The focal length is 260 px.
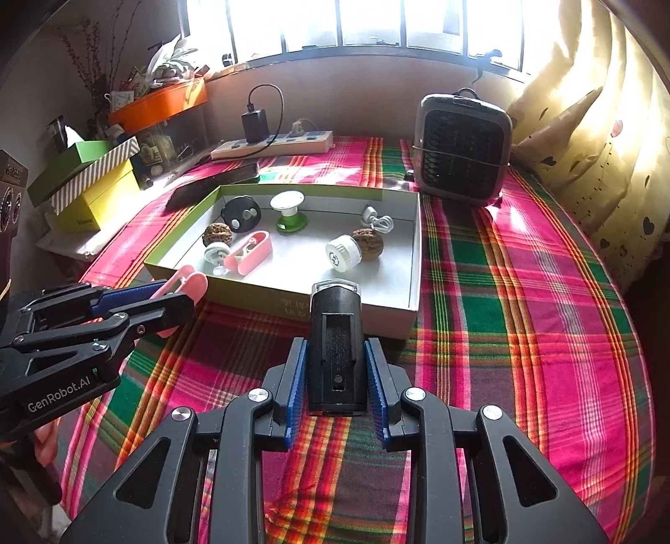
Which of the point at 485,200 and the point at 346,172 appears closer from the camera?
the point at 485,200

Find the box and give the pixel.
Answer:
[413,268]

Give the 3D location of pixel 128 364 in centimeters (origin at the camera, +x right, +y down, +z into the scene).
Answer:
(-18.1, 7.5, 16.6)

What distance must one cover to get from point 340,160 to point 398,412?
414 mm

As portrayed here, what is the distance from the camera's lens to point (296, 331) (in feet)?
0.61

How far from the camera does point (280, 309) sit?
18.1cm

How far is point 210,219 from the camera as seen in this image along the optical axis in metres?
0.29

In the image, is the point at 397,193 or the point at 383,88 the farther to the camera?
the point at 383,88

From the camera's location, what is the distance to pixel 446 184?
276 millimetres

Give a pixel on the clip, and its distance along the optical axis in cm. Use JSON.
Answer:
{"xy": [189, 282], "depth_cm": 13.4}

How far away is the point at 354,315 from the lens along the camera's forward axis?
0.12 meters

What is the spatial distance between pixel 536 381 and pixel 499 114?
0.871 ft

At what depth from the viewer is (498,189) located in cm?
25.2

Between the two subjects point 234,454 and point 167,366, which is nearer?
point 234,454

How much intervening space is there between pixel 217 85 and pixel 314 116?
0.983ft

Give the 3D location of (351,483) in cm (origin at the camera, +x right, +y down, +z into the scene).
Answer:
(1.0, 11.4, 11.2)

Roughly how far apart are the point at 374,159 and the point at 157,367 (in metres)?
0.42

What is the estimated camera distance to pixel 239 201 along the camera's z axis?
0.26m

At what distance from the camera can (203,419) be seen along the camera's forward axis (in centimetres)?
6.8
